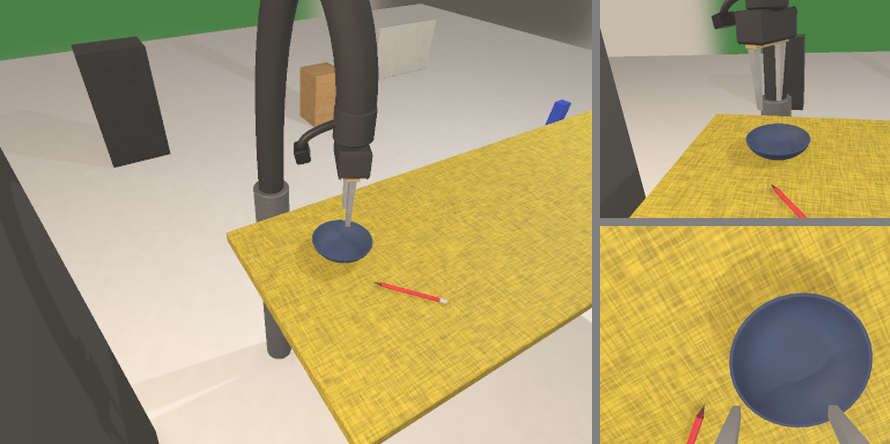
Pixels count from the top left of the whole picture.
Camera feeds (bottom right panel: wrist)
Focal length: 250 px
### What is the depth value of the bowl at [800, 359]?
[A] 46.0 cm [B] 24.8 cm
[B]

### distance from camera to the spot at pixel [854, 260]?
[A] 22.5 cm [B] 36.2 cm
[A]

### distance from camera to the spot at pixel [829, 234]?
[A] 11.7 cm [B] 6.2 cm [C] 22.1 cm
[C]

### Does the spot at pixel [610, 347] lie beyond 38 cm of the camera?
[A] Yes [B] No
[B]

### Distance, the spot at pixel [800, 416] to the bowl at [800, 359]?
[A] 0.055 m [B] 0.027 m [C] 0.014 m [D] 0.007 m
[A]

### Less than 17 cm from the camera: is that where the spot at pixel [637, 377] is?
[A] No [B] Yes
[A]

